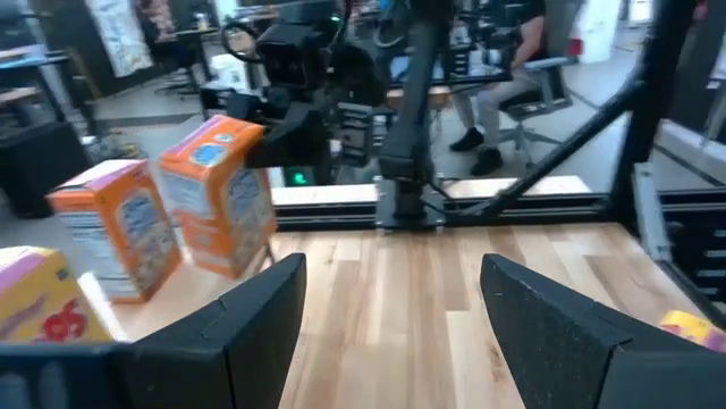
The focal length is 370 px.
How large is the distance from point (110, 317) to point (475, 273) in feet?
1.53

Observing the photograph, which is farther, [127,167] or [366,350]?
[366,350]

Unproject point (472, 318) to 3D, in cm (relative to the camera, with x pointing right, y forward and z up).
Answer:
(14.2, 48.7, -14.8)

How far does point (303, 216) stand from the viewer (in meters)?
0.74

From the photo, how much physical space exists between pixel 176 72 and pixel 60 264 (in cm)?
614.3

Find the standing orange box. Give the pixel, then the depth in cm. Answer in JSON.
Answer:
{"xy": [114, 227], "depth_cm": 31.2}

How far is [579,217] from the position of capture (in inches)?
25.45

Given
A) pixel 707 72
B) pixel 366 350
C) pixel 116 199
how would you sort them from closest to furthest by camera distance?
pixel 116 199 < pixel 366 350 < pixel 707 72

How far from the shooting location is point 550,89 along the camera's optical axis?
6.892 feet

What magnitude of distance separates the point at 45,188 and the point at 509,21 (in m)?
3.38

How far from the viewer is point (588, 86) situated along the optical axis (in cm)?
402.4

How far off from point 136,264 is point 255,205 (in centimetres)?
13.5

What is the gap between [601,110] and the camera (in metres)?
0.56

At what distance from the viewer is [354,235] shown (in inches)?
26.94

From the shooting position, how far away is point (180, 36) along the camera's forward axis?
16.367 ft

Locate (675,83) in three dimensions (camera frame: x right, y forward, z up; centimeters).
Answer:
(44.4, 52.0, 17.7)

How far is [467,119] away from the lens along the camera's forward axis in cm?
276.3

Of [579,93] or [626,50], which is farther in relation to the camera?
[626,50]
